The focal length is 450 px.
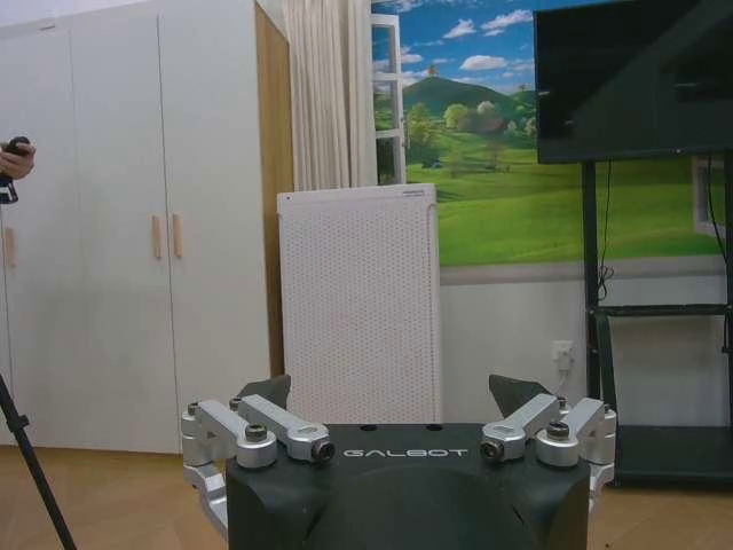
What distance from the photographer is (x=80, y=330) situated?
70.41 inches

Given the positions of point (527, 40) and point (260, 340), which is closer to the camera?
point (260, 340)

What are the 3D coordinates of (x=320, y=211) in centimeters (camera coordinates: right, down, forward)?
(-16.1, -24.2, 154.9)

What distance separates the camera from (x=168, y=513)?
1.45m

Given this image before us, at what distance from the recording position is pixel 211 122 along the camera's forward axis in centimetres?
164.8

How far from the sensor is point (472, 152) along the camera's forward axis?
6.403 feet

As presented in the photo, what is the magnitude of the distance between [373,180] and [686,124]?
116.8 centimetres

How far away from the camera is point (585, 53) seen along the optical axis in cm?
160.9

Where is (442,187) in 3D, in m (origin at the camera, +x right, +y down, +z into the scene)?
(0.330, -0.414, 1.973)

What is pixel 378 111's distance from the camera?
2021 millimetres

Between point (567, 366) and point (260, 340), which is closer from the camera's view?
point (260, 340)

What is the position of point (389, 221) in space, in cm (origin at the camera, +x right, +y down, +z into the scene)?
(7.6, -20.1, 150.8)

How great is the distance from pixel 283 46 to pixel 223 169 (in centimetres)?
63.3

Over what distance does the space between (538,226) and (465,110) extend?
0.59 metres

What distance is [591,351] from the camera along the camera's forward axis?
1.76 metres

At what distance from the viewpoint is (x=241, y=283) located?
5.439 ft

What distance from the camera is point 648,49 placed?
62.23 inches

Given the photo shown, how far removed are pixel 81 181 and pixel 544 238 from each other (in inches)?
74.24

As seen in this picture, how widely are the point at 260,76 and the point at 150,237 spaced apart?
0.73 m

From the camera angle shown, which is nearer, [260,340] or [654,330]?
[260,340]

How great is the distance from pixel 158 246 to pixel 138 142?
0.40 meters
